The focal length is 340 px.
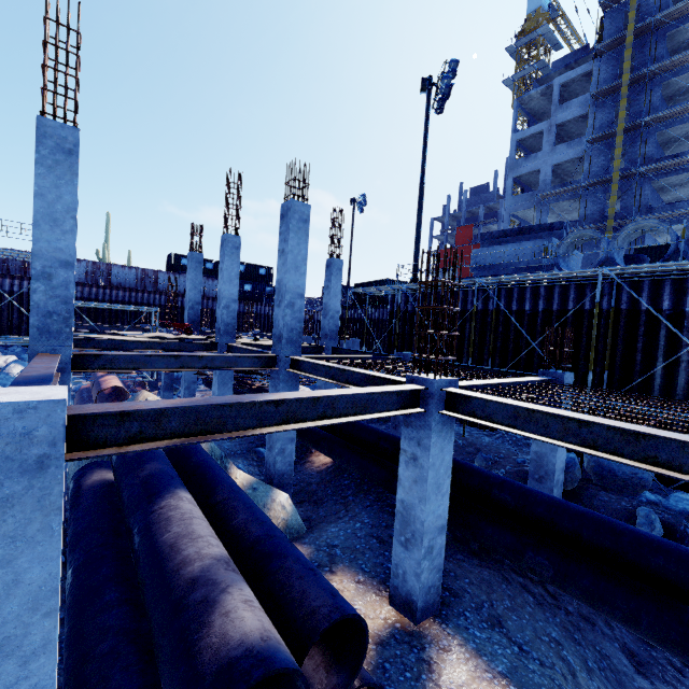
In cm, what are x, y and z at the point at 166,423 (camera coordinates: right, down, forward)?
(-168, 75, 324)

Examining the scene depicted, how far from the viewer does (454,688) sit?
173 inches

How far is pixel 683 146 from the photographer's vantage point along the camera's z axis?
1232 inches

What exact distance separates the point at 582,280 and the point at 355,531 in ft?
36.7

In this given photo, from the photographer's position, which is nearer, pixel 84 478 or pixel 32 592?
pixel 32 592

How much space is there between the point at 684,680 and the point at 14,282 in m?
40.1

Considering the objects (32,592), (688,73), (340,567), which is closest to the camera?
(32,592)

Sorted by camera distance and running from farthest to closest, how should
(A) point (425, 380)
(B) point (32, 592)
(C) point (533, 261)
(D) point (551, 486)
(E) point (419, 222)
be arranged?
(E) point (419, 222)
(C) point (533, 261)
(D) point (551, 486)
(A) point (425, 380)
(B) point (32, 592)

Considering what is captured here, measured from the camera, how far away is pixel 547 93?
121 ft

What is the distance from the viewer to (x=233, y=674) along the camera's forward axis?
266cm

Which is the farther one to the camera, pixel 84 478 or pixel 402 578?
pixel 84 478

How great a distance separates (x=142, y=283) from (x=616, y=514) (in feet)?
129

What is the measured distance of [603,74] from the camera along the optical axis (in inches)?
1252

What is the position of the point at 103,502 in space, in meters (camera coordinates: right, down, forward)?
(-4.35, 2.85, 6.23)

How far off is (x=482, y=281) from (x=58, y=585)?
13.6 m

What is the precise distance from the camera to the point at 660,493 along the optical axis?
9.79 meters

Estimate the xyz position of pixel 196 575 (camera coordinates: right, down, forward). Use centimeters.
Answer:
(-157, 245, 365)

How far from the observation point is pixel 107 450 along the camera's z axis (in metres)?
2.92

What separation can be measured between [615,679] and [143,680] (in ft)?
24.2

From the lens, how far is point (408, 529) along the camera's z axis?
18.4 ft

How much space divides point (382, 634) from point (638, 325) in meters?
11.4

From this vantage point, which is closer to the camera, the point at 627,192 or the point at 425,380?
the point at 425,380

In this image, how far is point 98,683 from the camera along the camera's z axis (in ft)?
10.6
